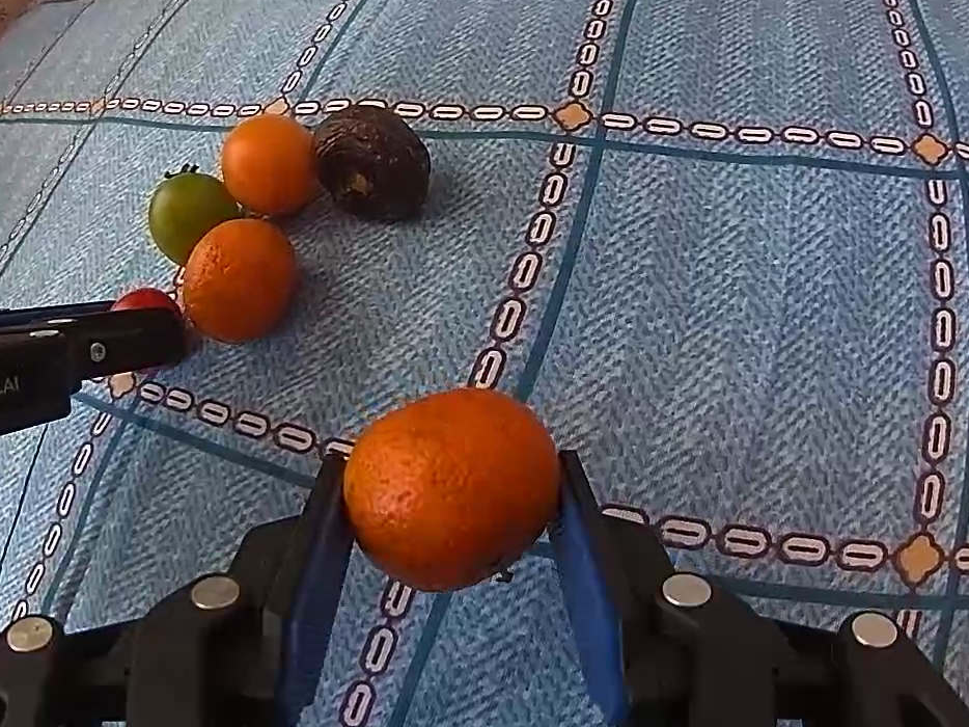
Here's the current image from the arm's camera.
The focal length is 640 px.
1. Do you think the large orange @ <453, 482> or the dark fruit @ <372, 163> is closer to the camera?
large orange
2. Do you think the green tomato or the blue checked cloth is closer to the camera?
blue checked cloth
3. I'm wondering whether the large orange @ <453, 482> is less wide than 50 mm. (yes/no)
Yes.
